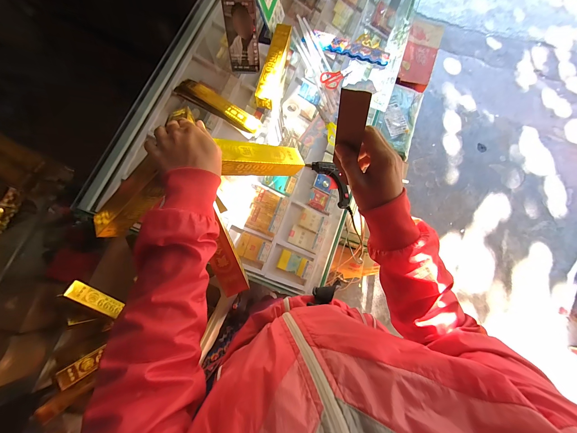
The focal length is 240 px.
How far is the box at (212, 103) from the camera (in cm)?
61.5
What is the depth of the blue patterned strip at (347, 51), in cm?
67.7
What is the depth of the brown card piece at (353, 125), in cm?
28.8
